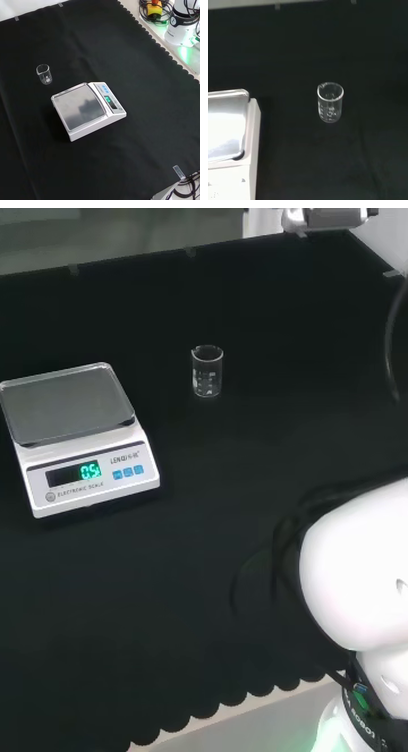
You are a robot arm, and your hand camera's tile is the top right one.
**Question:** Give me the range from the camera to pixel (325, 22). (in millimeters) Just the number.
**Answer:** 811

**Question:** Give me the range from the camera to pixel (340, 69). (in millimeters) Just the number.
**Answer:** 661

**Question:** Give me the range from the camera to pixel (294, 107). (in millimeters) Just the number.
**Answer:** 588

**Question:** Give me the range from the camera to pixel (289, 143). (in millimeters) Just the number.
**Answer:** 526

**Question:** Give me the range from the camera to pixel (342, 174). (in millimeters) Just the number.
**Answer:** 474

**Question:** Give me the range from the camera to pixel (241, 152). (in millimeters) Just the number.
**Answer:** 437

